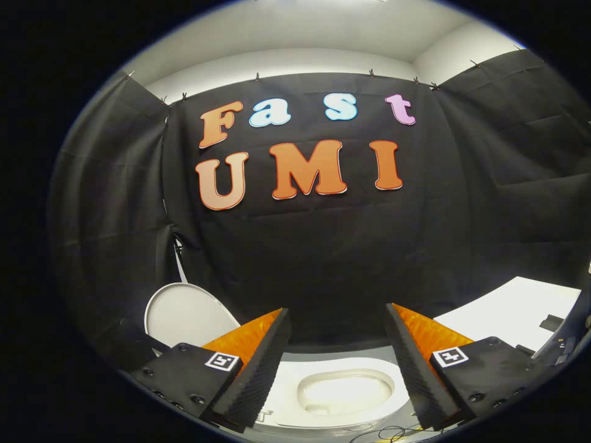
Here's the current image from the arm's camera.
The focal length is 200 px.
[request] Less than 2000 mm between the lens and the spot at pixel <193, 128>?
a: Yes
b: No
[reply] a
[request] What's the distance from my viewpoint to the spot at pixel <504, 205>?
a: 391 mm
b: 662 mm
c: 231 mm
[reply] b
[request] If I drew a straight line from the spot at pixel <407, 232> to the spot at pixel <504, 205>, how long would it be?
a: 273 mm
b: 653 mm
c: 422 mm
[reply] b
[request] The spot at pixel <193, 128> and the spot at pixel <264, 188>: distance?
a: 582 mm
b: 818 mm
c: 1149 mm
[reply] b
[request] Say the depth of the spot at pixel <264, 188>.
a: 2240 mm
b: 4433 mm
c: 8774 mm
d: 1132 mm
[reply] d
[request] The spot at pixel <499, 267> — depth?
a: 453 mm
b: 692 mm
[reply] b
